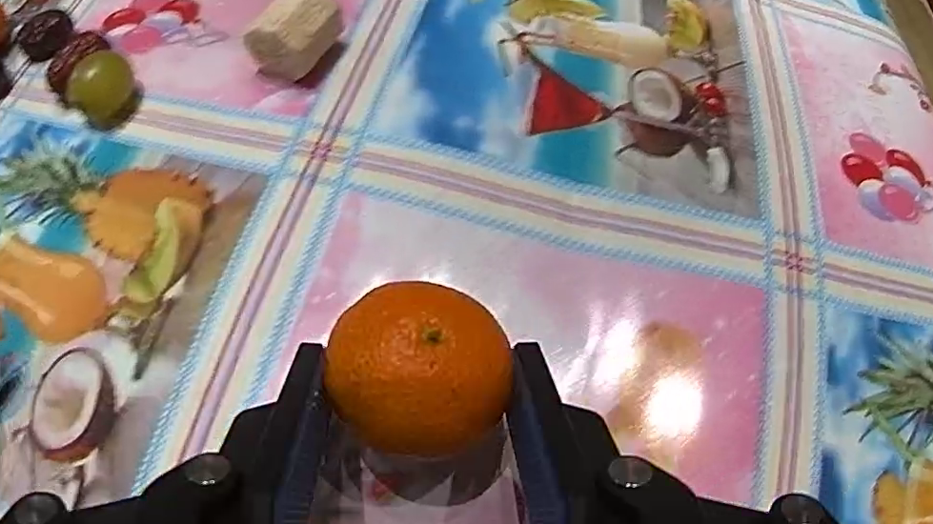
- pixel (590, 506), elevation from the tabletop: 2 inches
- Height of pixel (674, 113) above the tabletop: 0 inches
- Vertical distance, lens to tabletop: 6 inches
